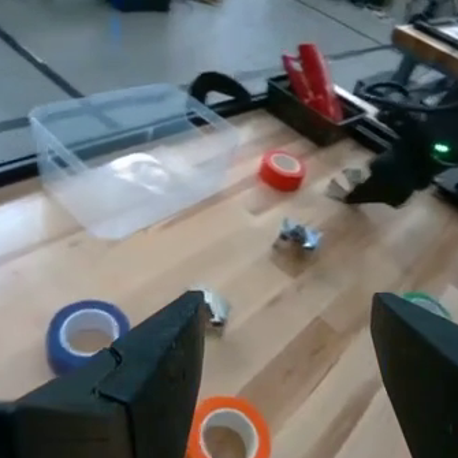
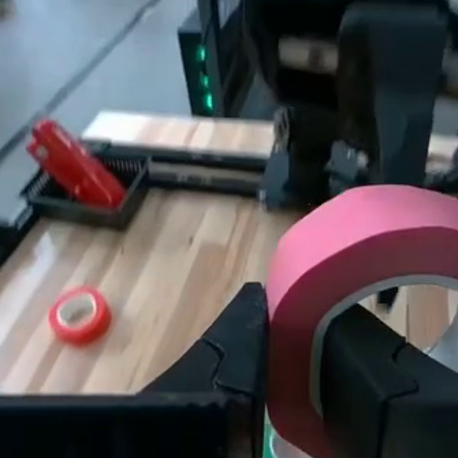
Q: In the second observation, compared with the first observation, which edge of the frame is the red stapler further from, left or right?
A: Right
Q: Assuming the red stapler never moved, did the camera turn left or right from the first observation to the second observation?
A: Right
